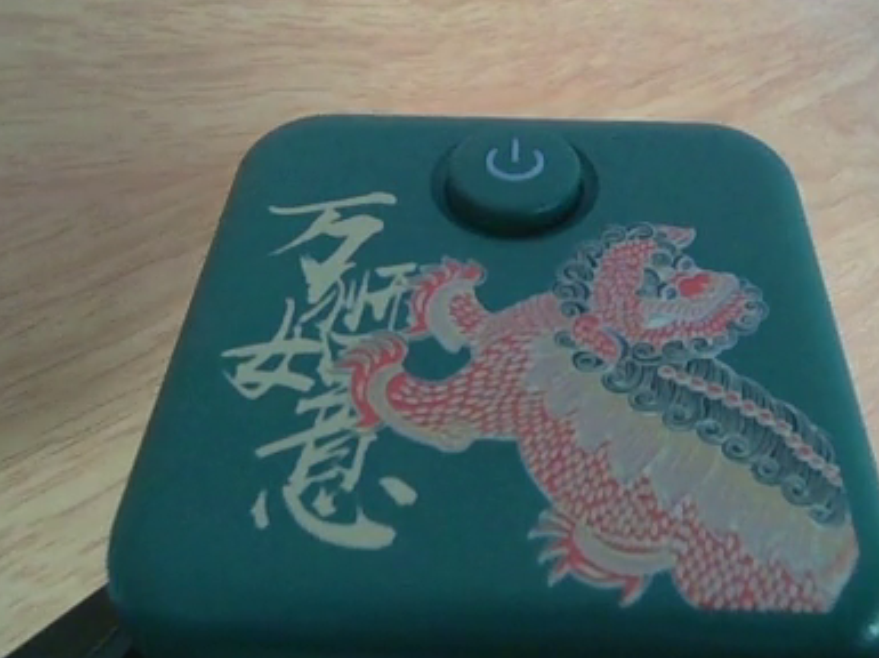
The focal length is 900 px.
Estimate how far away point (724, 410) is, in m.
0.066
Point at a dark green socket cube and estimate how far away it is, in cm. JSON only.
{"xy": [505, 528], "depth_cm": 6.0}
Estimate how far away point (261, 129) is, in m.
0.161
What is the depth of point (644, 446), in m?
0.064
